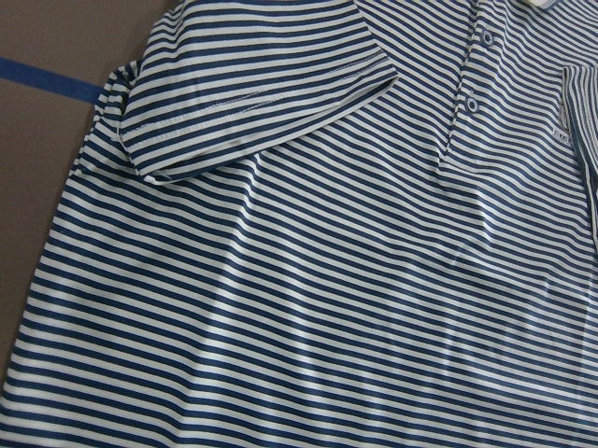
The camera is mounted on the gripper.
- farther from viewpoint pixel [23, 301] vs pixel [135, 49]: pixel [135, 49]
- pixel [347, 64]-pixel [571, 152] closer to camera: pixel [347, 64]
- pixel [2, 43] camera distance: 0.206 m
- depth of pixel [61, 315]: 0.200 m
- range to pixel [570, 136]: 0.335 m
